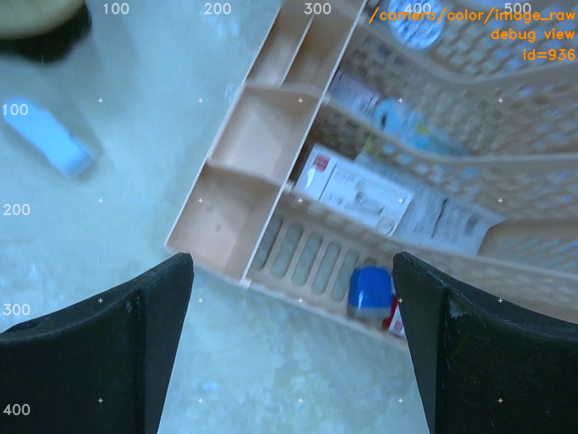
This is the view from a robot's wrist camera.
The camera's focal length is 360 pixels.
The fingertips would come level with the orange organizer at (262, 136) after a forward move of 0.190 m.
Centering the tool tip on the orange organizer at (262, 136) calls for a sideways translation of 0.029 m to the left.
